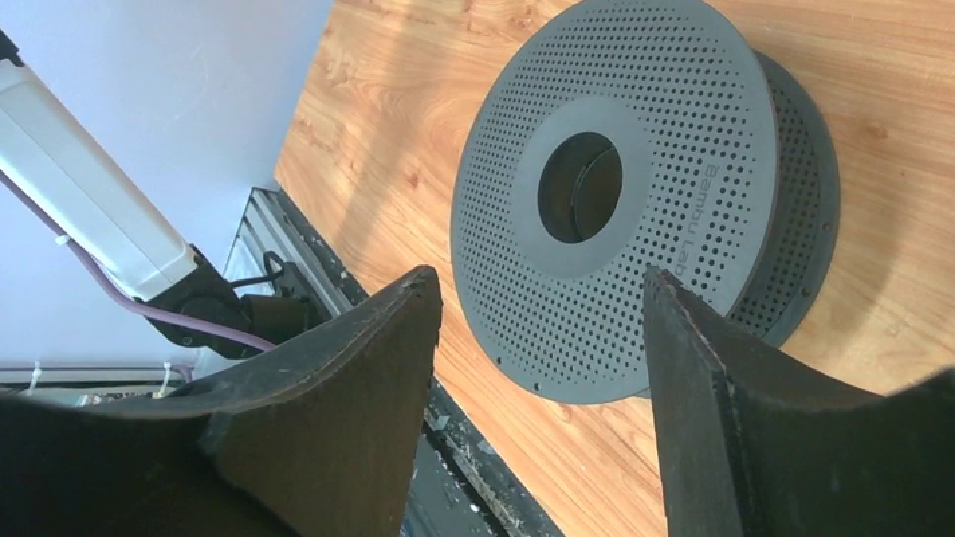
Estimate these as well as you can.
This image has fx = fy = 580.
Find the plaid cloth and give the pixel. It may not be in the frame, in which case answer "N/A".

N/A

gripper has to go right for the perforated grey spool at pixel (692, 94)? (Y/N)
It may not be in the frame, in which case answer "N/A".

Y

